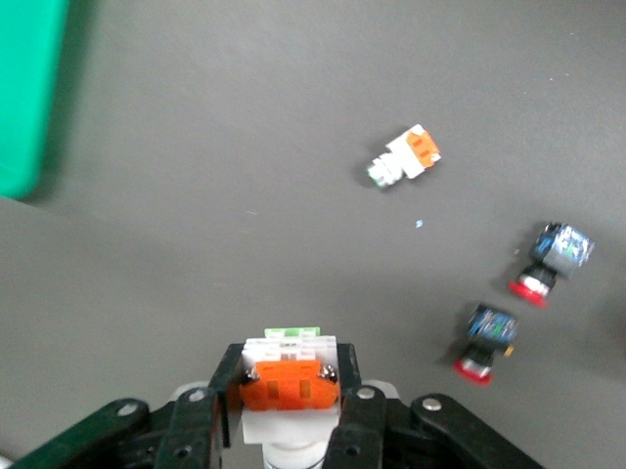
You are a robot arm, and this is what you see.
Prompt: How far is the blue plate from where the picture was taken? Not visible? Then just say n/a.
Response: n/a

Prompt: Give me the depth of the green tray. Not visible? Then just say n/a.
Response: 371 mm

